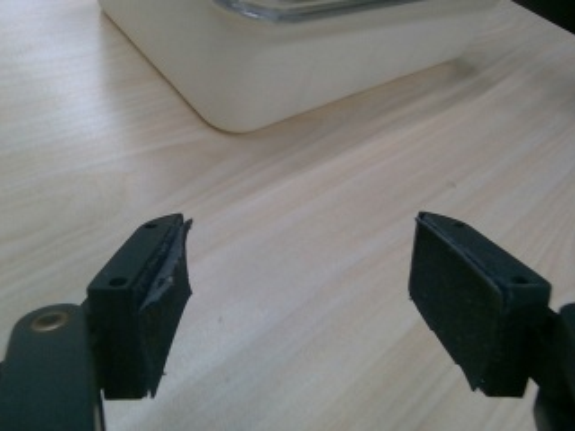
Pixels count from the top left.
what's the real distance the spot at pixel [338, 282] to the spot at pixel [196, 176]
3.6 inches
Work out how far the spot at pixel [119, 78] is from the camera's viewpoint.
9.5 inches
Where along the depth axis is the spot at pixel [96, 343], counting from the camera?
2.5 inches
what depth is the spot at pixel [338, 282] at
7.4 inches
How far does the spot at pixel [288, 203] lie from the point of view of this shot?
8.3 inches
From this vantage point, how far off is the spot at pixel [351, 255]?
7.9 inches
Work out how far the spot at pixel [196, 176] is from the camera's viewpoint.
8.1 inches
